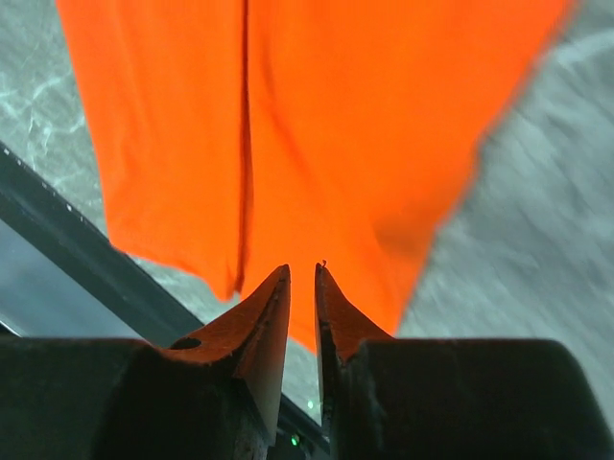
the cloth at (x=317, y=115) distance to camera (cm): 16.6
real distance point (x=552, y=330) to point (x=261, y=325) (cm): 16.2
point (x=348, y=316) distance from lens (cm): 9.3
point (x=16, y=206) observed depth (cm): 34.8
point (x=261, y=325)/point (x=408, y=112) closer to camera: point (x=261, y=325)
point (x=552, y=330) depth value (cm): 18.3
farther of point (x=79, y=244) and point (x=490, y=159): point (x=79, y=244)
